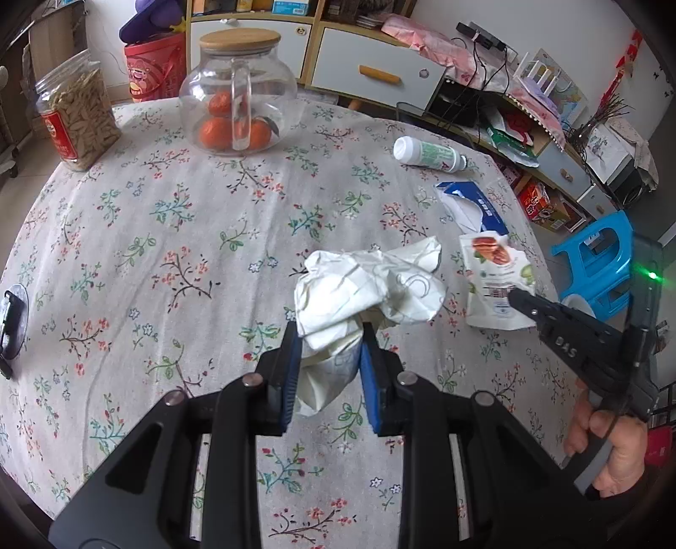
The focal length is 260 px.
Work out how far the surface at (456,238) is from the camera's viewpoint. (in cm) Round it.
~27 centimeters
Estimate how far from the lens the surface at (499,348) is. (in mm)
~212 millimeters
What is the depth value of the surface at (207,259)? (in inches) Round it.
~7 inches
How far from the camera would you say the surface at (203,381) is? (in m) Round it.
~0.15 meters
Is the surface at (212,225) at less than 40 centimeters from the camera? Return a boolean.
true
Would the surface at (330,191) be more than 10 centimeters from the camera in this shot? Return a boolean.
true
